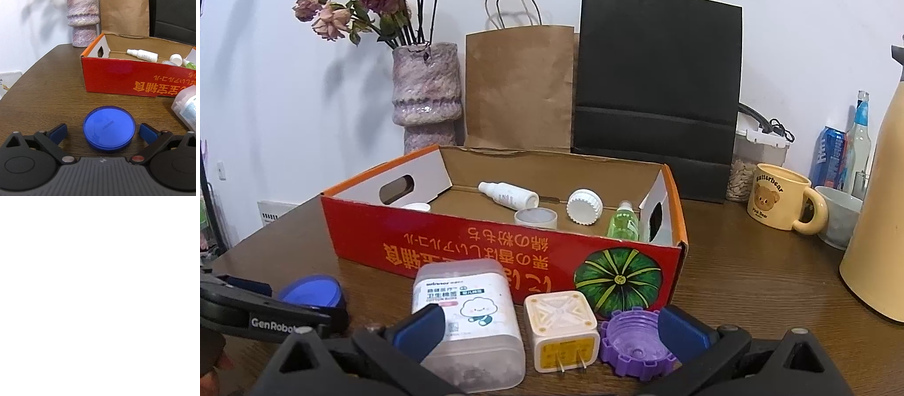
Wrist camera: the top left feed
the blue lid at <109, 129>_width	6.5 cm
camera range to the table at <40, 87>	24.1 cm
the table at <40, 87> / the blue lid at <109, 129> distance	18.9 cm
